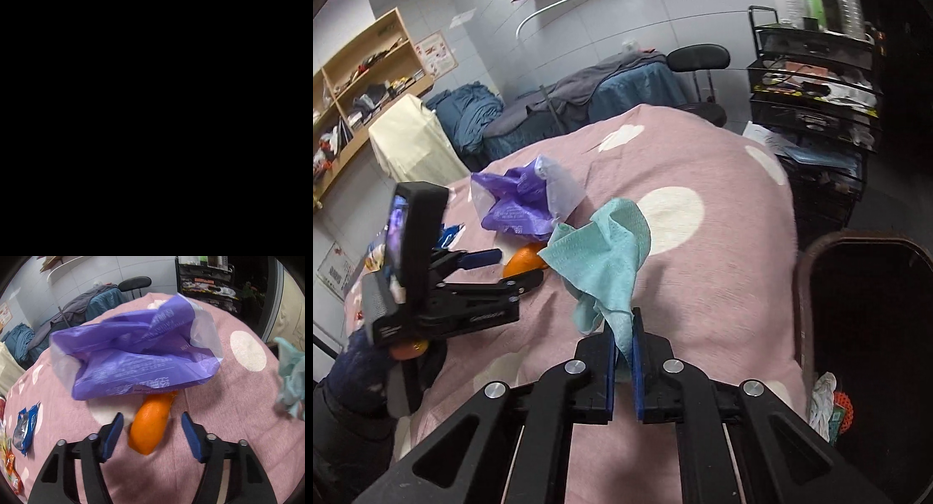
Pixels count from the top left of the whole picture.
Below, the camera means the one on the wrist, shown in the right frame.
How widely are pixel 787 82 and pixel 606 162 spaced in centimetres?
51.1

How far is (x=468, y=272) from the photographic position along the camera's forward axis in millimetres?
298

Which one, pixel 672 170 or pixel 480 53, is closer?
pixel 672 170

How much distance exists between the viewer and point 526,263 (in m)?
0.266

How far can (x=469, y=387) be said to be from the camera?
173 millimetres

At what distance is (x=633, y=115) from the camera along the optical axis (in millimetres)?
361

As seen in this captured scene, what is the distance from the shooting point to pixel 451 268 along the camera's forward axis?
223 millimetres

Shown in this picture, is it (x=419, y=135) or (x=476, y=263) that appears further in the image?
(x=419, y=135)

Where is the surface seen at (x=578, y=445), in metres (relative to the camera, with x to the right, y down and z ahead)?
(-0.024, 0.105, 0.110)

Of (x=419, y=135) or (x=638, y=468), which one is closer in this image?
(x=638, y=468)

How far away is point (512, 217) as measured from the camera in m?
0.255

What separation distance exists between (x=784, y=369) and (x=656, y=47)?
4.975ft

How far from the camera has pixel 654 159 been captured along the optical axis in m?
0.258

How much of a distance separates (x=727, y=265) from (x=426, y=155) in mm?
1783

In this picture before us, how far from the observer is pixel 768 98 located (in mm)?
458

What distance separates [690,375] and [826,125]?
61.3 centimetres

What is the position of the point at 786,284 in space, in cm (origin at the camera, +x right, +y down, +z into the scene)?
(13.5, 2.6, 18.2)
